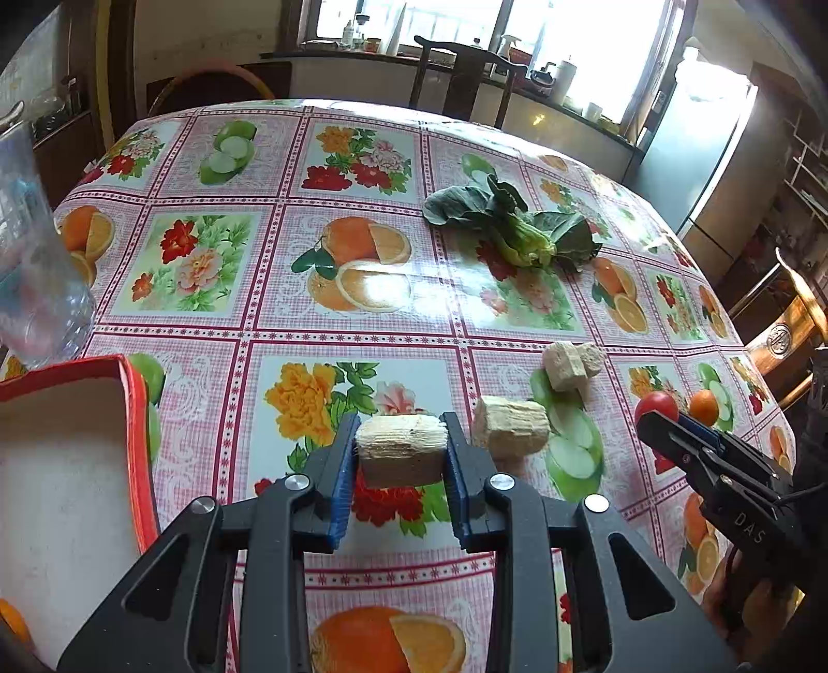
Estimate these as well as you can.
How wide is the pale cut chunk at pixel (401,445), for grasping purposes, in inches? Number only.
1
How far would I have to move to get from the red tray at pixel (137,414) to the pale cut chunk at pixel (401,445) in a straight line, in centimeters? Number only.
11
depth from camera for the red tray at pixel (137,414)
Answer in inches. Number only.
4
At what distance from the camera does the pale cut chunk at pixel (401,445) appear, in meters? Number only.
0.10
